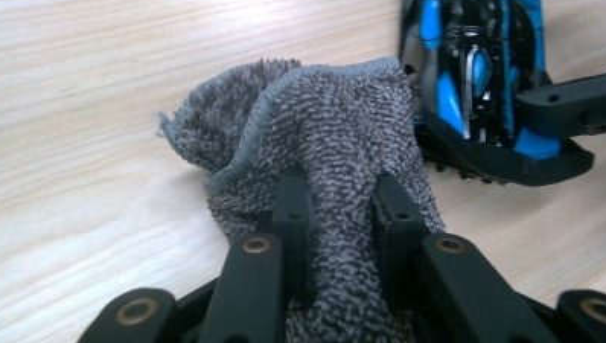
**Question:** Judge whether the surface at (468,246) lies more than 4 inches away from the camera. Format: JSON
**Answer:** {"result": false}

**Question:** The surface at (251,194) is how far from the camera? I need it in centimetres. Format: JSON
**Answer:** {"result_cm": 9.4}

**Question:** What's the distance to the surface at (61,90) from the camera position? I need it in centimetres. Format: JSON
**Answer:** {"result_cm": 13.6}

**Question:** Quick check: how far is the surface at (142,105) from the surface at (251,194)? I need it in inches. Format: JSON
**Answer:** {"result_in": 3.1}

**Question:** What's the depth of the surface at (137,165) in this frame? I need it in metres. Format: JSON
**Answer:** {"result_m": 0.130}

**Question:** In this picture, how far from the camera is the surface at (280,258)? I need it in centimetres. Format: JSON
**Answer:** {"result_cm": 6.4}

